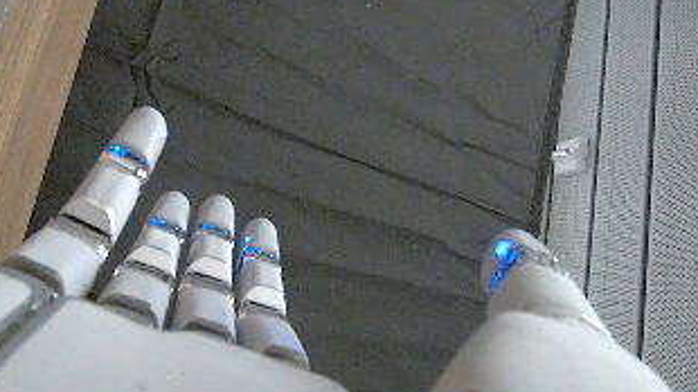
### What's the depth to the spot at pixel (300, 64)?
Relative to the camera, the spot at pixel (300, 64) sits at a depth of 81.4 cm.

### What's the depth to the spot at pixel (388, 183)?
Relative to the camera, the spot at pixel (388, 183) sits at a depth of 87.1 cm.

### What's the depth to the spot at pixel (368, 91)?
Relative to the camera, the spot at pixel (368, 91) sits at a depth of 87.0 cm.

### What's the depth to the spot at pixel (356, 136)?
Relative to the camera, the spot at pixel (356, 136) sits at a depth of 85.1 cm.

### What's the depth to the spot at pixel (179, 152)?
Relative to the camera, the spot at pixel (179, 152) sits at a depth of 69.7 cm.

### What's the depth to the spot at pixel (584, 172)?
Relative to the camera, the spot at pixel (584, 172) sits at a depth of 192.8 cm.

